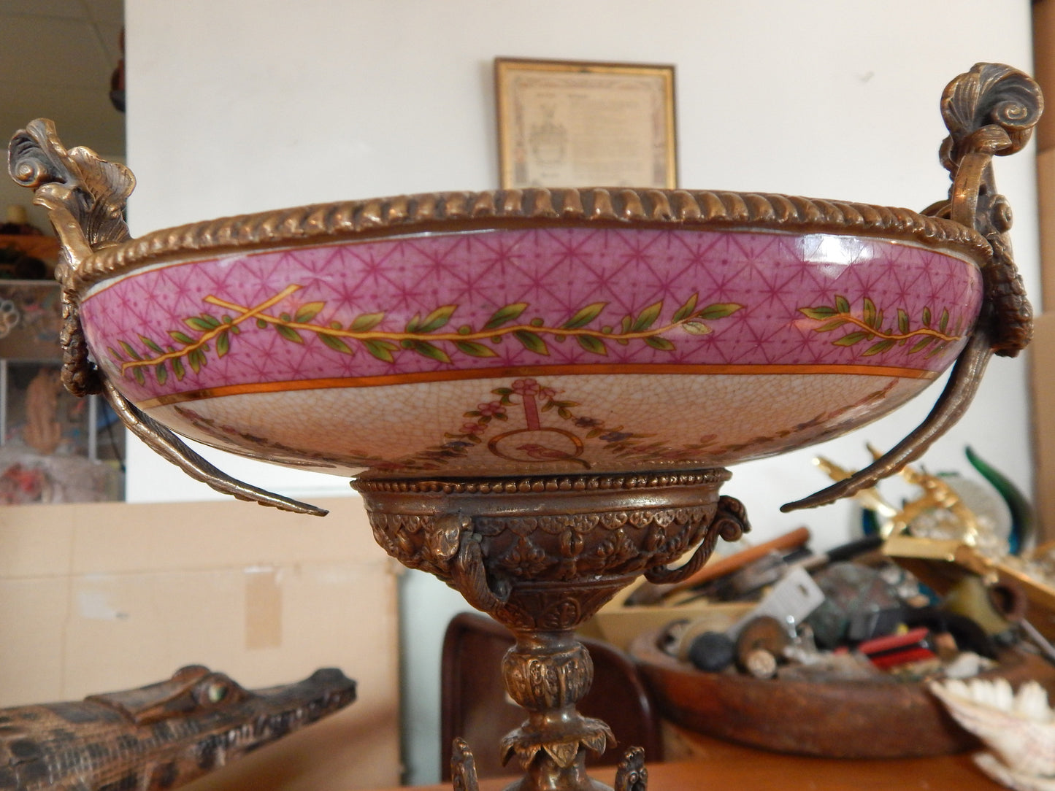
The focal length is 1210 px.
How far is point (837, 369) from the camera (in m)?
0.471
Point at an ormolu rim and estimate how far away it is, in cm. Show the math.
Position in the image: (530, 213)
Endpoints: (74, 276), (973, 232)
Size in the image = sqrt((973 - 74)**2 + (276 - 232)**2) = 900 px
Actual size ~ 31.5 cm
Distance from the camera = focal length * actual size / size in the image = 1210 * 31.5 / 900 = 42.4 cm
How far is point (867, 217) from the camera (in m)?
0.445
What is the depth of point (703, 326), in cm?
43.4
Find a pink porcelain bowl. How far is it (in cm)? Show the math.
Position in the image: (531, 329)
Endpoints: (87, 342), (974, 317)
Size in the image = sqrt((974 - 87)**2 + (342 - 317)**2) = 887 px
Actual size ~ 32.5 cm
Distance from the camera = focal length * actual size / size in the image = 1210 * 32.5 / 887 = 44.3 cm
